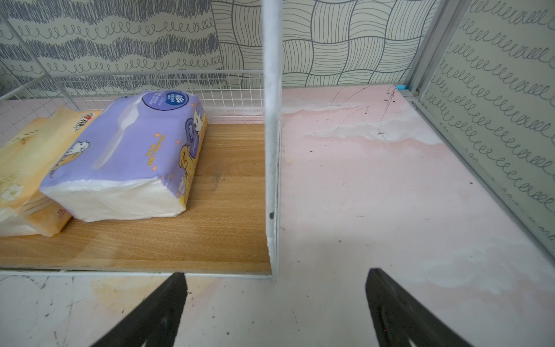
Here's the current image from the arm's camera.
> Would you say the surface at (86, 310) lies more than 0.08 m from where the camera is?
Yes.
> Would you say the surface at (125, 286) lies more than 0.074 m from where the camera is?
Yes.
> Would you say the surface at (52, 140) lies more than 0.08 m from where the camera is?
Yes.
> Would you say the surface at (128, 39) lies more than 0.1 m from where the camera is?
Yes.
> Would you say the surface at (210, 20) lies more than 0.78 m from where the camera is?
No.
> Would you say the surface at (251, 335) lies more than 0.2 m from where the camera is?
No.
